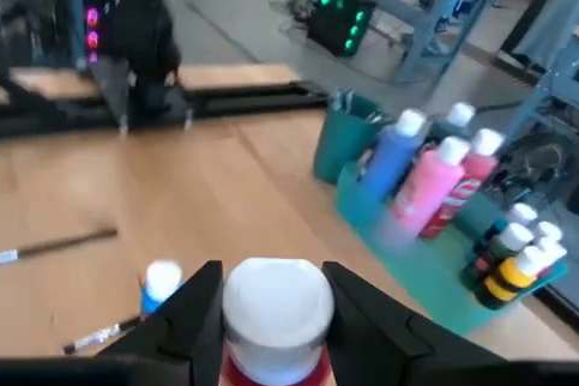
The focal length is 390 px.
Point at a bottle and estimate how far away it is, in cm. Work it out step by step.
Location: (478, 162)
Endpoints: (439, 233), (495, 132)
Span in pixels = √((495 - 439)² + (233 - 132)²) = 115 px
True span ≈ 15.2 cm
Distance from the camera = focal length · true span / span in pixels = 390 · 15.2 / 115 = 51.5 cm
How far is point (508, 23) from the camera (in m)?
4.432
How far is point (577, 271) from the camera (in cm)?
195.3
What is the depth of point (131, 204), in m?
0.490
